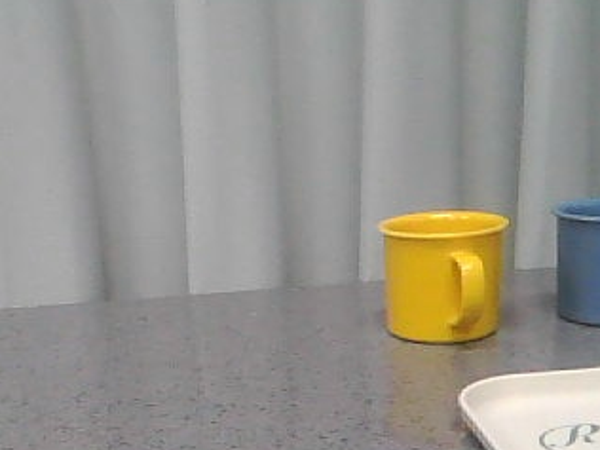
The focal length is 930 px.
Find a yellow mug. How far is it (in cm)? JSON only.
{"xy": [441, 255], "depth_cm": 53.4}
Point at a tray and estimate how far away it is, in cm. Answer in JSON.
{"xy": [566, 431], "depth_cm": 41.4}
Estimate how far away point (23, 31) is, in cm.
66.4
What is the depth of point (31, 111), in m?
0.68
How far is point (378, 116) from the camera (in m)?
0.69
